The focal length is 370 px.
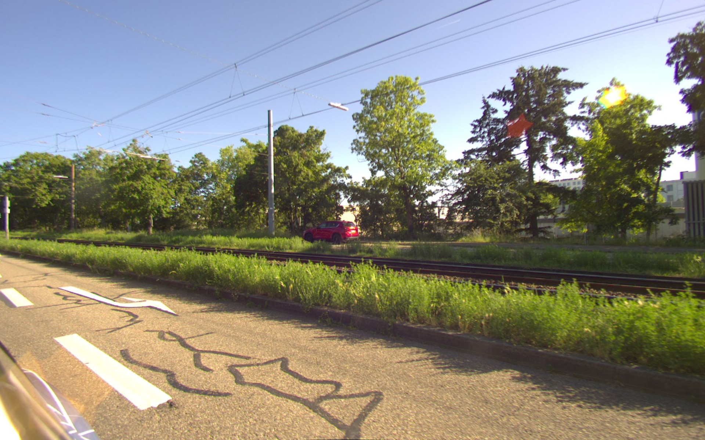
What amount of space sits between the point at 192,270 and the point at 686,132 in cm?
2467

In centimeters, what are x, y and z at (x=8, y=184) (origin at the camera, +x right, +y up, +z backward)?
(-5798, 575, -6282)

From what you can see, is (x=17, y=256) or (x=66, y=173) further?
(x=66, y=173)

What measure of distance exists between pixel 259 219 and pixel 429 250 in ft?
105

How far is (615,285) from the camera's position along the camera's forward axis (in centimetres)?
771

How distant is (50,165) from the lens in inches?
2975

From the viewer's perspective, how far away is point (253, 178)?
127ft

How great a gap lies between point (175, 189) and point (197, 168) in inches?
281

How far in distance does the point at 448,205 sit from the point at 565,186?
11.2 meters

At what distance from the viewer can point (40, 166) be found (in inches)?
2984

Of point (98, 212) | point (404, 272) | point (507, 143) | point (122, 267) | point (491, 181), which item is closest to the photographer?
point (404, 272)

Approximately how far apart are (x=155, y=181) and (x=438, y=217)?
3259 centimetres

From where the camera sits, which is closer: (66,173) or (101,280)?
(101,280)

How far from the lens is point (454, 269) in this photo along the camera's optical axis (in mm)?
10018

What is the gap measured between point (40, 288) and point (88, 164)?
67486 mm

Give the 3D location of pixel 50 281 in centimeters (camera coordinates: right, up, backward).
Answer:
(-771, -159, -953)

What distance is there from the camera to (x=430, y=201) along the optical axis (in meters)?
32.5

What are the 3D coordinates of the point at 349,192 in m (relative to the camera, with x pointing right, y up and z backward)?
(0.20, 2.46, -35.21)

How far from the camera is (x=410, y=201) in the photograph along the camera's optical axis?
29639 mm

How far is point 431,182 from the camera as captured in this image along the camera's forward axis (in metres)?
28.0

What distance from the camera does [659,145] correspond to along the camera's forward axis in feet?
70.7

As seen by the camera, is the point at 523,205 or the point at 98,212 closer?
the point at 523,205

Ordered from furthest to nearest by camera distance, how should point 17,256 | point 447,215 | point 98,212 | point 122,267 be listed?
point 98,212
point 447,215
point 17,256
point 122,267
